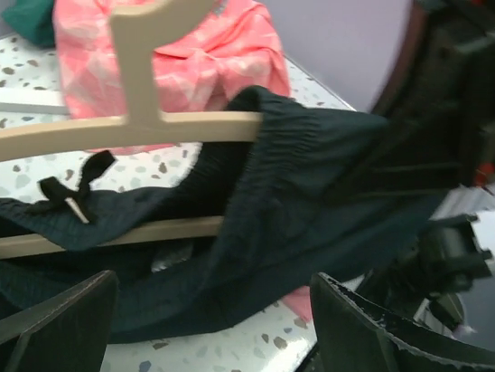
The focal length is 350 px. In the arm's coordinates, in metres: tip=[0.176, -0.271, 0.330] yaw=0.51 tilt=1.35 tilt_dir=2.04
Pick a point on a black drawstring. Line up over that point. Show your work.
Black drawstring: at (59, 195)
Where the gripper would land: (172, 366)
Error right in the picture: about -0.098 m
Error up in the picture: about 0.085 m
Picture right, in the arm's axes = (cos(yaw), sin(yaw)) = (cos(0.51), sin(0.51)) = (0.873, 0.488)
Picture up, in the arm's axes = (-sin(yaw), cos(yaw)) = (-0.488, 0.873)
Move = error right * picture right + error up * picture up = -0.098 * (0.873, 0.488) + 0.085 * (-0.488, 0.873) = (-0.127, 0.026) m
New position = tip + move = (0.176, -0.271) + (-0.127, 0.026) = (0.049, -0.245) m
Distance to move = sqrt((-0.127)^2 + 0.026^2) = 0.130 m
Lined up before the move (within 0.02 m)? 0.130 >= 0.02, so no
